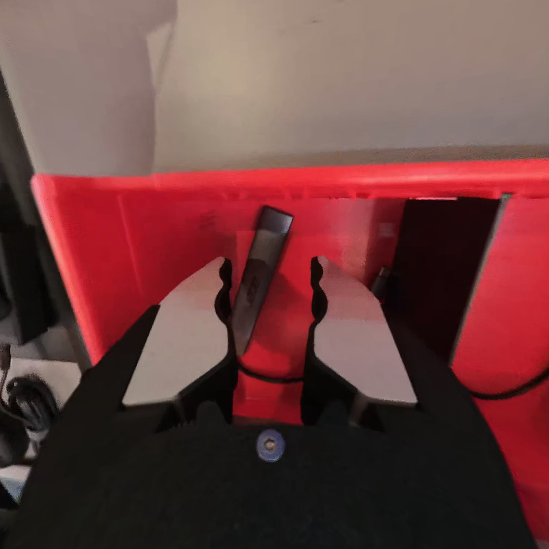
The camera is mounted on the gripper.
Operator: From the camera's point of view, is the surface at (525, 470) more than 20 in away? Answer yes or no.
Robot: no
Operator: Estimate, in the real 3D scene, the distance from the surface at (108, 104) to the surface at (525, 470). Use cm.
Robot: about 38 cm
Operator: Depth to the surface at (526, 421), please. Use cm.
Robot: about 20 cm
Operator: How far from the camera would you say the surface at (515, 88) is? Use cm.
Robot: about 13 cm
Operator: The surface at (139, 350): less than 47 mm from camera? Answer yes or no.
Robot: no
